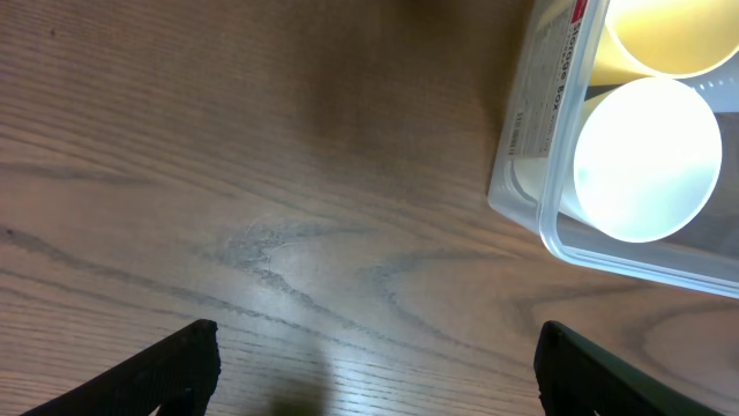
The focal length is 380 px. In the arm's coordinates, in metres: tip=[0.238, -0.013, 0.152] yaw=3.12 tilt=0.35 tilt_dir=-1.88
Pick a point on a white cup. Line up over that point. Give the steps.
White cup: pixel (642, 171)
Going straight down, the gripper lands at: (346, 233)
Error right in the picture: about 0.143 m
Error up in the picture: about 0.045 m
Picture right, in the arm's axes = (cos(yaw), sin(yaw)) = (cos(3.12), sin(3.12)) = (-1.000, 0.022)
Picture up, in the arm's axes = (-sin(yaw), cos(yaw)) = (-0.022, -1.000)
Move = error right * picture right + error up * picture up = 0.143 * (-1.000, 0.022) + 0.045 * (-0.022, -1.000) = (-0.144, -0.042) m
Goal = tip + move = (0.238, -0.013) + (-0.144, -0.042) = (0.094, -0.055) m
Distance to move = sqrt((-0.144)^2 + (-0.042)^2) = 0.150 m
Lined up before moving (within 0.02 m)? 0.150 >= 0.02, so no
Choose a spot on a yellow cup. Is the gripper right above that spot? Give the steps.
Yellow cup: pixel (667, 38)
Going straight down, the gripper lands at: (346, 233)
Error right in the picture: about 0.163 m
Error up in the picture: about 0.113 m
Picture right, in the arm's axes = (cos(yaw), sin(yaw)) = (cos(3.12), sin(3.12)) = (-1.000, 0.022)
Picture up, in the arm's axes = (-sin(yaw), cos(yaw)) = (-0.022, -1.000)
Move = error right * picture right + error up * picture up = 0.163 * (-1.000, 0.022) + 0.113 * (-0.022, -1.000) = (-0.165, -0.109) m
Goal = tip + move = (0.238, -0.013) + (-0.165, -0.109) = (0.073, -0.122) m
Distance to move = sqrt((-0.165)^2 + (-0.109)^2) = 0.198 m
Lined up (within 0.02 m)? 0.198 >= 0.02, so no
